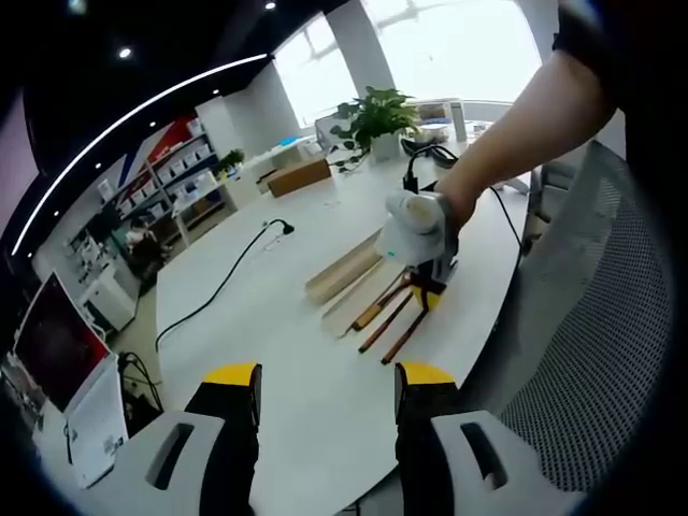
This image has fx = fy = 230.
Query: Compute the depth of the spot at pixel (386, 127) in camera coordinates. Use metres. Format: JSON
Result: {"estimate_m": 0.907}
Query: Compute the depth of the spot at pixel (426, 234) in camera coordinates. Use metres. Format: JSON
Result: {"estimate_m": 0.205}
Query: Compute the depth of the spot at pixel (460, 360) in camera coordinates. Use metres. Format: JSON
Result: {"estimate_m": 0.248}
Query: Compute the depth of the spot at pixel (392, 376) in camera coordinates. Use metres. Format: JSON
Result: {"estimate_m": 0.268}
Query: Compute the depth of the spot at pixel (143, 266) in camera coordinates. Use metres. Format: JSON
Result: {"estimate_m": 2.892}
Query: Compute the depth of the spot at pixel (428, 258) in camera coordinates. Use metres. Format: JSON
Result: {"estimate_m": 0.226}
